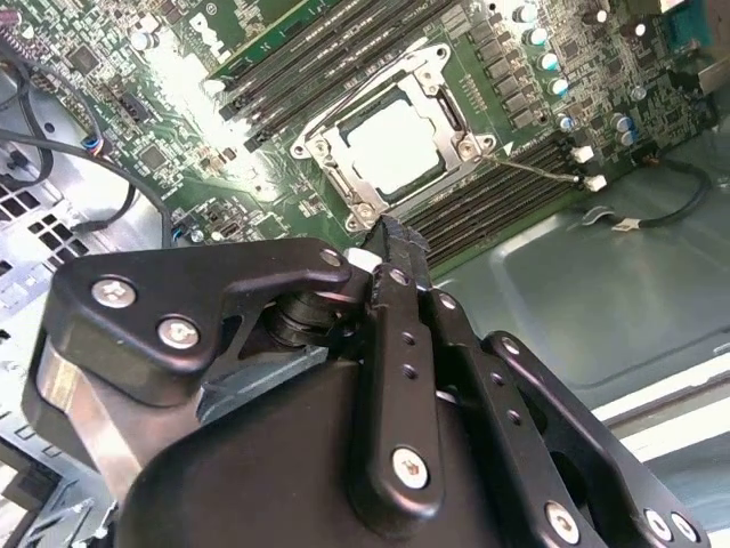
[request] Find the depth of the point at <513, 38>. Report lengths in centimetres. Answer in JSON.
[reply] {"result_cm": 23.4}
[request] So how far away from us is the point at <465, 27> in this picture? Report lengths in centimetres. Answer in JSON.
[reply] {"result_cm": 23.2}
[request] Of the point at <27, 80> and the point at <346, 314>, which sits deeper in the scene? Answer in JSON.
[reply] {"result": "point at <27, 80>"}
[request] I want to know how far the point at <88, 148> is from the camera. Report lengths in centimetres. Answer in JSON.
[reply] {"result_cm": 24.5}
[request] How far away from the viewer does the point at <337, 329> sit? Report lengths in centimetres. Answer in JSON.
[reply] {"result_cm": 11.4}
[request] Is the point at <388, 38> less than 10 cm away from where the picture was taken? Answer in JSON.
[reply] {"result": false}
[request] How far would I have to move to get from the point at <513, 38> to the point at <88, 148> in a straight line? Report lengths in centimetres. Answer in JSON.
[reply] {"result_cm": 23.5}
